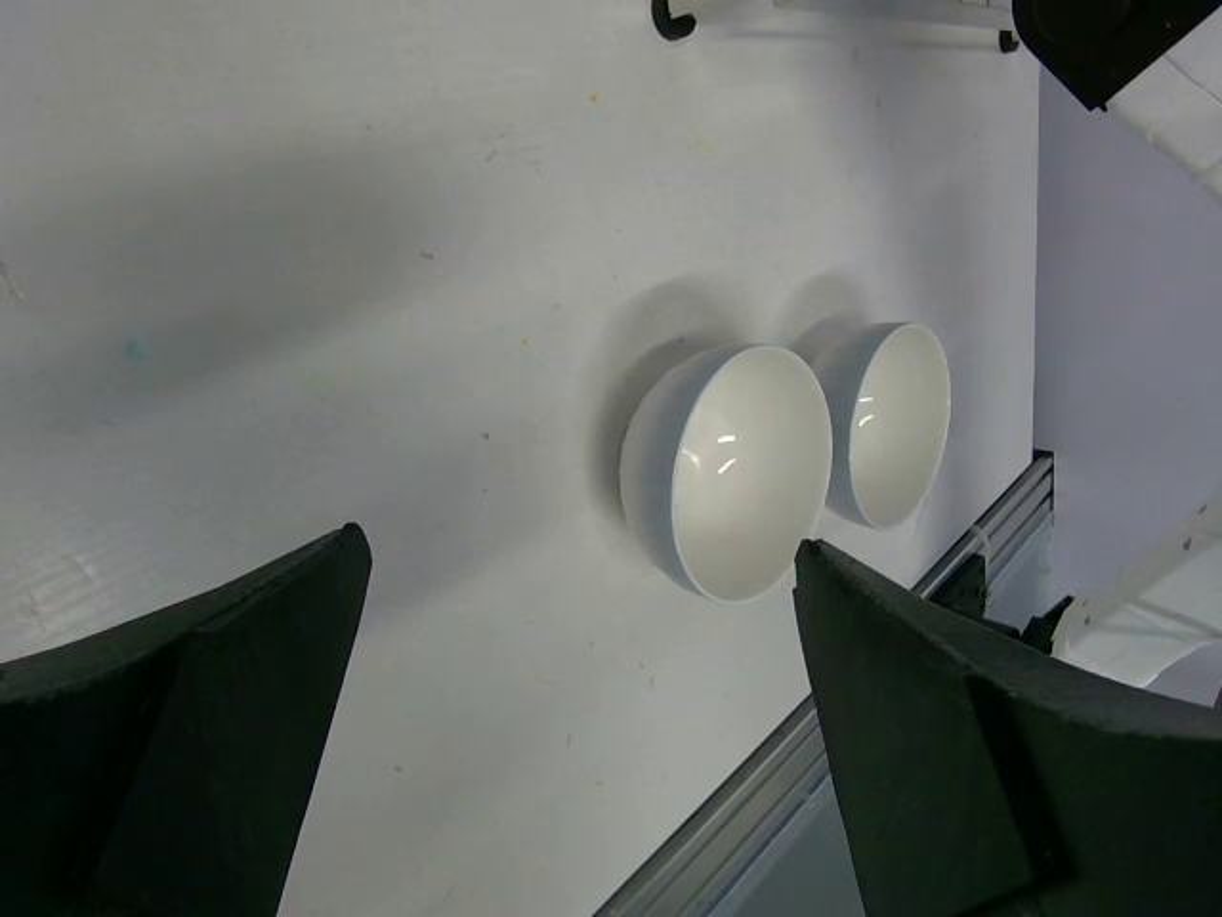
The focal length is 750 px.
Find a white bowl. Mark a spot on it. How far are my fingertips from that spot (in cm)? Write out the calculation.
Where the fingertips would meet: at (578, 552), depth ≈ 14.9 cm
White bowl: at (728, 444), depth ≈ 40.1 cm
Forward = object depth - fingertip depth = 40.1 - 14.9 = 25.2 cm
Right of the fingertips ≈ 7.0 cm
Down from the fingertips ≈ -2.8 cm
Straight-line distance = √(forward² + right² + down²) = √(25.2² + 7.0² + (-2.8)²) = 26.3 cm
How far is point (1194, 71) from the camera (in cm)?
27.8
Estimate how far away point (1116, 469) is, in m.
0.749
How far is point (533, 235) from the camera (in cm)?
30.9
